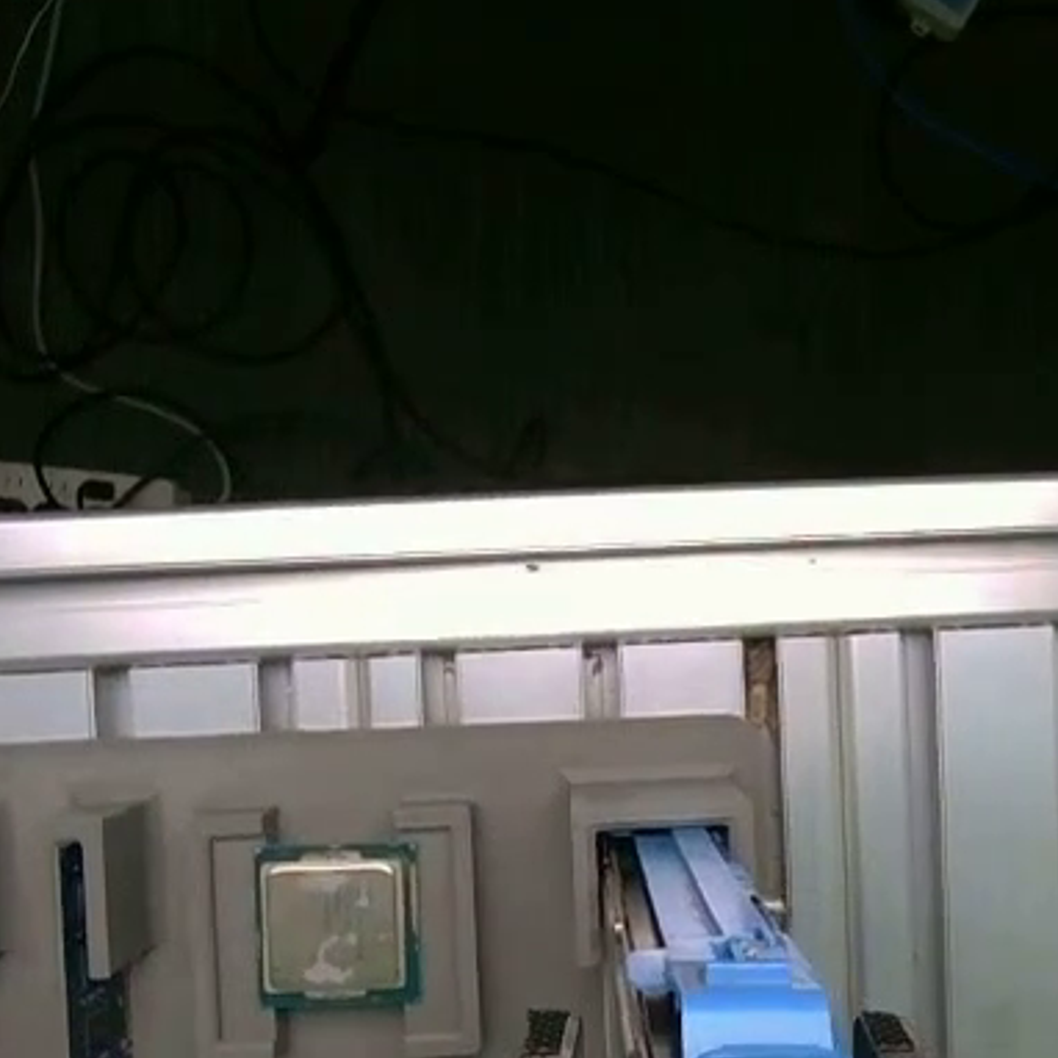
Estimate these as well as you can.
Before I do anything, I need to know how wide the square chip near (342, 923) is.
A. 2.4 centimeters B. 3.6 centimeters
B
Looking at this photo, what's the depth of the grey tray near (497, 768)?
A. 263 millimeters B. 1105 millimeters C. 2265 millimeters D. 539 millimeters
A
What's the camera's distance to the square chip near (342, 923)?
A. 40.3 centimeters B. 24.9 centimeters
B
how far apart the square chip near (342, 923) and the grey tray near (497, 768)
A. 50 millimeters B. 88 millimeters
A
